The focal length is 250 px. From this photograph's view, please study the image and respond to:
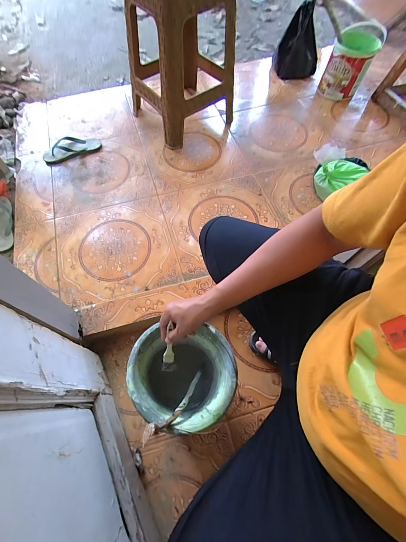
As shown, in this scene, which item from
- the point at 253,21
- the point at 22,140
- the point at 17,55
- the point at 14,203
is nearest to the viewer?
the point at 14,203

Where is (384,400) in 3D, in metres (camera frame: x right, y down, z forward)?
(0.181, 0.132, 0.271)

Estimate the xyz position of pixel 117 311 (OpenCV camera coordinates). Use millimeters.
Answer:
(-259, 121, 720)

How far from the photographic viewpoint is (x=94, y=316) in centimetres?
71.0

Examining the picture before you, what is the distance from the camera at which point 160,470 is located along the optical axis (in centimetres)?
60.4

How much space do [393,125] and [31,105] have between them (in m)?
1.68

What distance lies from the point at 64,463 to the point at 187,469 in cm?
40.9

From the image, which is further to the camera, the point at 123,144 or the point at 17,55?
the point at 17,55

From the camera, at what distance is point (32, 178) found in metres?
1.00

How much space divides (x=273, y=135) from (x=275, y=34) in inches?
44.93

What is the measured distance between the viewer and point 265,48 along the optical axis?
1571 millimetres

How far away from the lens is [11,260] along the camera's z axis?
82.6 centimetres

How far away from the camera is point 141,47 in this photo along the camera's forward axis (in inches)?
58.94

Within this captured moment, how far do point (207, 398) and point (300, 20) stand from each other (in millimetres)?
1548

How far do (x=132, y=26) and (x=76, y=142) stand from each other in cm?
46.7

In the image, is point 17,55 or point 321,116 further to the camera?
point 17,55

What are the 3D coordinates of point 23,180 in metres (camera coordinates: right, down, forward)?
(-0.744, -0.365, 0.981)

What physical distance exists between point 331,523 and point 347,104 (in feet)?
5.01

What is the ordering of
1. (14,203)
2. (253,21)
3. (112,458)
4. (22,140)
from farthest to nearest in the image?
(253,21) → (22,140) → (14,203) → (112,458)

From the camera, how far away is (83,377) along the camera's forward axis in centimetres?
50.6

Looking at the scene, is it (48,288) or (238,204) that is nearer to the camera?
(48,288)

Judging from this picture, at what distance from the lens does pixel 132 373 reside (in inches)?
21.74

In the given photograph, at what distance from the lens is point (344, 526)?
0.36 metres
